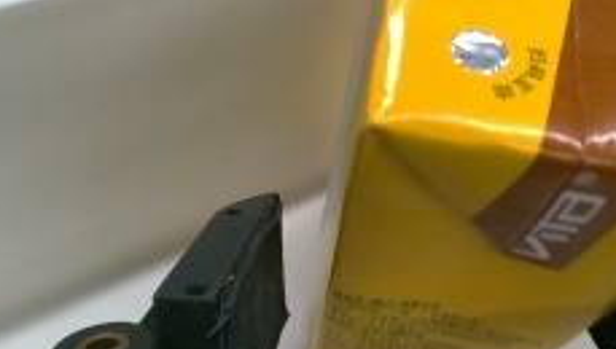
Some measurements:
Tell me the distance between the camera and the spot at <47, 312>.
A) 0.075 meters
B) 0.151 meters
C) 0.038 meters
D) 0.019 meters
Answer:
B
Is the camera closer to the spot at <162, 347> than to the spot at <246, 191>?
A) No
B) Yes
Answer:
B
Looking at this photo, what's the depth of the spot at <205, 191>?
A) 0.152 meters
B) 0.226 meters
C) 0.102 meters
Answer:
A
